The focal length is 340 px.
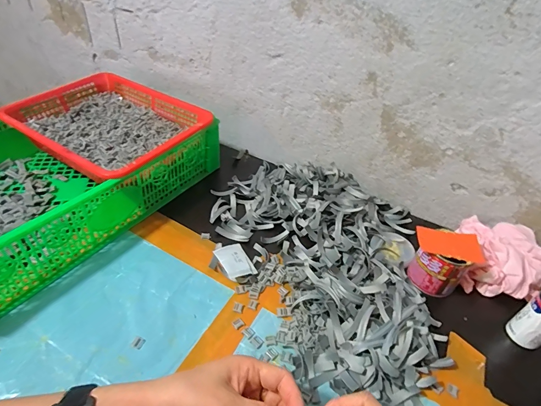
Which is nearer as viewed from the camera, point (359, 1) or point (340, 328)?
point (340, 328)

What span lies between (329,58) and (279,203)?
242 millimetres

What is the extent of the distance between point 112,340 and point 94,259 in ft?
0.444

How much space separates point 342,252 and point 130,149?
404 mm

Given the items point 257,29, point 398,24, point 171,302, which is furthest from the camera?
point 257,29

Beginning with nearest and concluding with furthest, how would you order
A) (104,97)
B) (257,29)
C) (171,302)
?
(171,302) → (257,29) → (104,97)

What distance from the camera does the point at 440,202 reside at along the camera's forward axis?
0.584 m

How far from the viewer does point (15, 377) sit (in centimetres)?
33.2

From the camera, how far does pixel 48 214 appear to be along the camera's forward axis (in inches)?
15.25

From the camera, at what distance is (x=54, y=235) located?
0.416 meters

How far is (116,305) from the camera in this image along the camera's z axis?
1.345 ft

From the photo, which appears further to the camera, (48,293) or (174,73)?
(174,73)

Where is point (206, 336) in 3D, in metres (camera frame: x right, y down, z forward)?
(-0.076, 0.159, 0.391)

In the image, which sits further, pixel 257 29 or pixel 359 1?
pixel 257 29

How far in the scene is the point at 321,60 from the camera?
1.806 feet

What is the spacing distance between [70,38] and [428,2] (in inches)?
30.39

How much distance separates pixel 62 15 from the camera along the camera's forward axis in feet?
2.580

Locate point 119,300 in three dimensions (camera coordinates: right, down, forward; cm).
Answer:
(-19.2, 12.4, 41.7)

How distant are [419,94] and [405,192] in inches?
6.60

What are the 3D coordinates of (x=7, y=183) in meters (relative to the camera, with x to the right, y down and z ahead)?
(-0.429, -0.031, 0.537)

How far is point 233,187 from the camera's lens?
2.008ft

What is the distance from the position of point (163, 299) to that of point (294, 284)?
17.4cm

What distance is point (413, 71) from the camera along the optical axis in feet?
1.647
